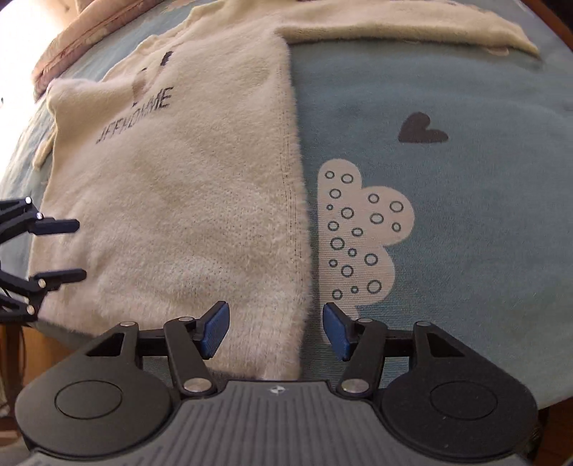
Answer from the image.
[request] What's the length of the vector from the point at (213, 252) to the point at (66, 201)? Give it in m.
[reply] 0.313m
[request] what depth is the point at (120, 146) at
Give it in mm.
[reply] 296mm
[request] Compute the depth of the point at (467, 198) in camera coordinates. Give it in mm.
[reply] 161mm
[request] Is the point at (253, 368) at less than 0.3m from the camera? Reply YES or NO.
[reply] YES
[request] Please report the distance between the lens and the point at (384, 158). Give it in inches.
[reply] 7.5in
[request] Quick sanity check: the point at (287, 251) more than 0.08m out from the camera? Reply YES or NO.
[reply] YES
